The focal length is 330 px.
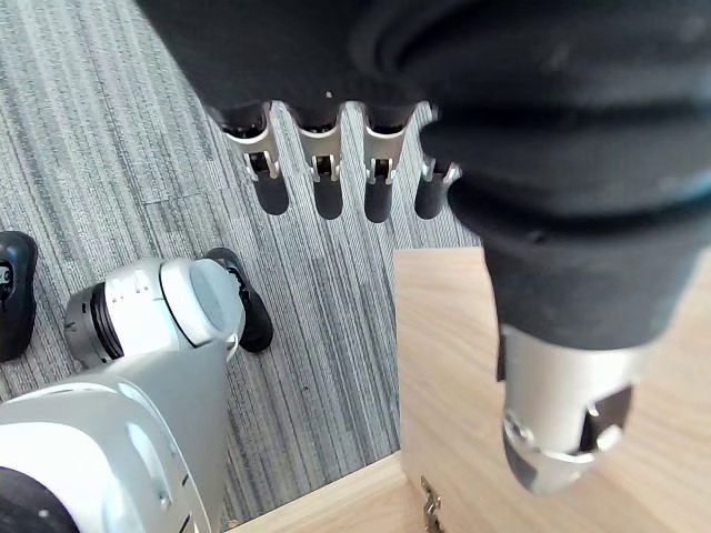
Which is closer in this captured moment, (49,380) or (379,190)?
(379,190)

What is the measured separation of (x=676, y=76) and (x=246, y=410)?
68.3cm

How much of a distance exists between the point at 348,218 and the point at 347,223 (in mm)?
11

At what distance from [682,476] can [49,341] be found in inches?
29.47

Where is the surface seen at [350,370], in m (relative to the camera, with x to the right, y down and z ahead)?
(-0.030, 0.186, 0.671)

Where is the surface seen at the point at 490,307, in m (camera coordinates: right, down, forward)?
(0.141, 0.034, 0.380)

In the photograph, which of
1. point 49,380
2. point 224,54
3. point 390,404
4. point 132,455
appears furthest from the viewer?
point 390,404

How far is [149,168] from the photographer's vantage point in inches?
20.99

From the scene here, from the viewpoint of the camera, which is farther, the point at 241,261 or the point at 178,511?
the point at 241,261

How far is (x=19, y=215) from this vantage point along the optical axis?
1.593 feet

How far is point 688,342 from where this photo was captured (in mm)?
207

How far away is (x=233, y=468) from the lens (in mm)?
615

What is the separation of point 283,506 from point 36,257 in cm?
59.3

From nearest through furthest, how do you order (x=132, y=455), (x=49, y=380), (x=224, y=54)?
(x=224, y=54) → (x=132, y=455) → (x=49, y=380)

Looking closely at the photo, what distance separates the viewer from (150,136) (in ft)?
1.74

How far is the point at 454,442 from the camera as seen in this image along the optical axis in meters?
0.48

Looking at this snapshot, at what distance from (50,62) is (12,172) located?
0.552 feet

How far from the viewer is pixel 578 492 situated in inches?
11.50

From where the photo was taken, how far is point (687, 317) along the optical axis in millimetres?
206

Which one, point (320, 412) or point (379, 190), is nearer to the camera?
point (379, 190)

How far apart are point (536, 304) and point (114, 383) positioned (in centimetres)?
23.9

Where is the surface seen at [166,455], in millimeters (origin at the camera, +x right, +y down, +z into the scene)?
(-107, 96, 182)

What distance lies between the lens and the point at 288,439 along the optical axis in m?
0.64
